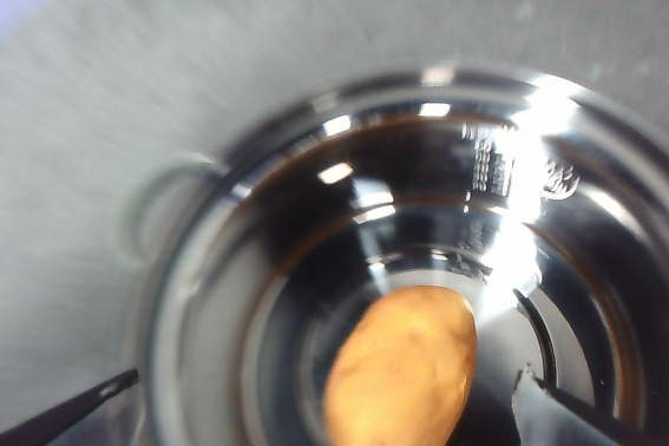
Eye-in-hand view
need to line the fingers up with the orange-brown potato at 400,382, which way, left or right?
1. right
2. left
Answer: 1
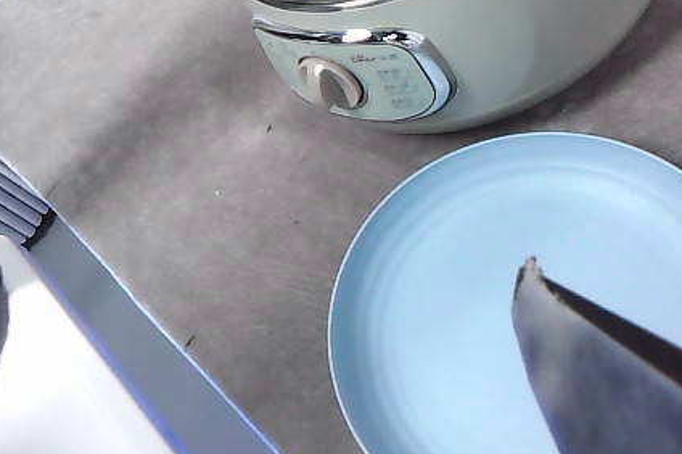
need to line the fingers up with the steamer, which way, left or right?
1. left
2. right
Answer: 2
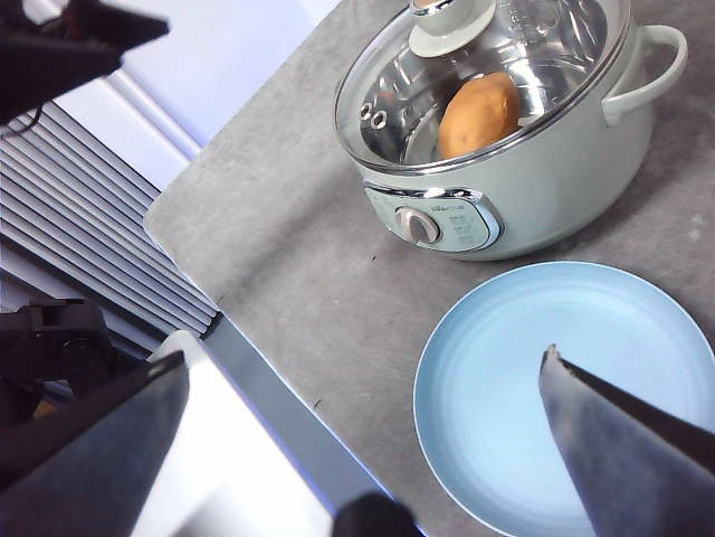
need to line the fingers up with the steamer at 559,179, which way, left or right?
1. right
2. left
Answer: 1
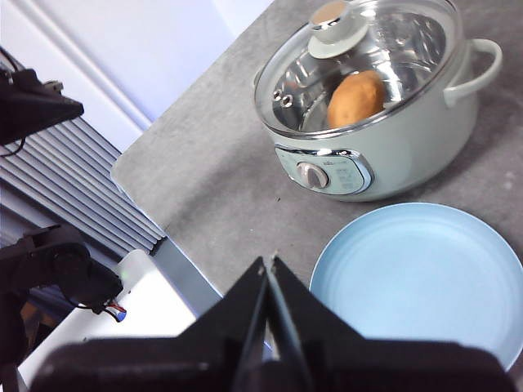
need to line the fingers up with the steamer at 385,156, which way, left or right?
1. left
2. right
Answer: 2
